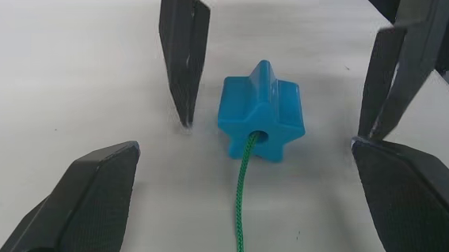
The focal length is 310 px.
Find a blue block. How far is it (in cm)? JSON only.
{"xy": [259, 102], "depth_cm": 10.1}
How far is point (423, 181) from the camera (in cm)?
6.6
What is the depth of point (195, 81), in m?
0.122
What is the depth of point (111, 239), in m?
0.077
